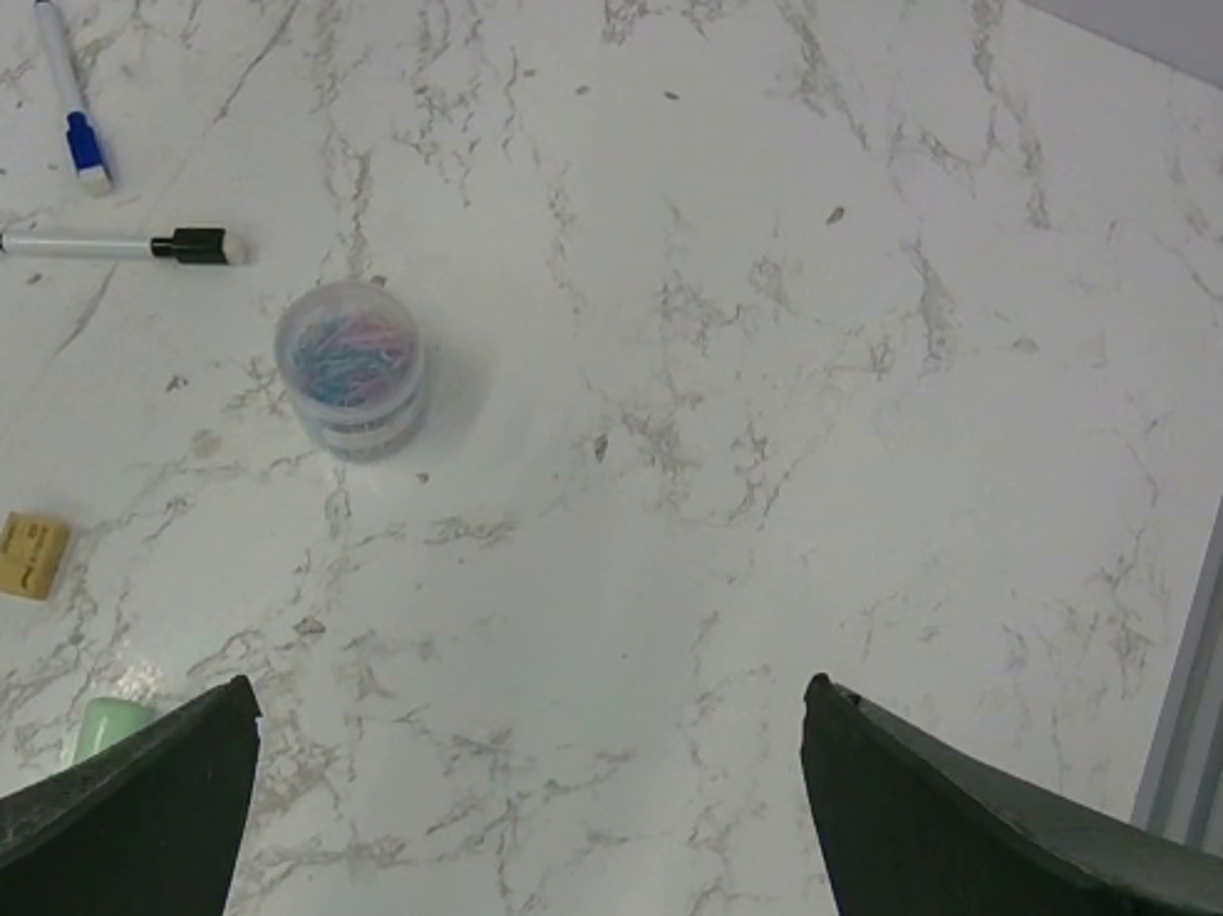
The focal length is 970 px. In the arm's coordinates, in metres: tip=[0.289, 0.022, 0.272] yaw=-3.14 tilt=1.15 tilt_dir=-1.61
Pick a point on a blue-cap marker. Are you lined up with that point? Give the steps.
Blue-cap marker: pixel (93, 177)
Spot straight below the gripper: (478, 809)
Offset right in the picture ≈ -0.182 m
Offset up in the picture ≈ 0.282 m
Picture right, in the arm's axes = (cos(yaw), sin(yaw)) = (cos(-3.14), sin(-3.14)) = (-1.000, -0.002)
Picture up, in the arm's axes = (-sin(yaw), cos(yaw)) = (0.002, -1.000)
Move = offset right × picture right + offset up × picture up = -0.182 × (-1.000, -0.002) + 0.282 × (0.002, -1.000) = (0.183, -0.282) m
New position = tip + move = (0.289, 0.022) + (0.183, -0.282) = (0.472, -0.260) m
Distance to move = √(0.183² + (-0.282)²) = 0.336 m
Lined up (within 0.02 m)? 0.336 ≥ 0.02, so no
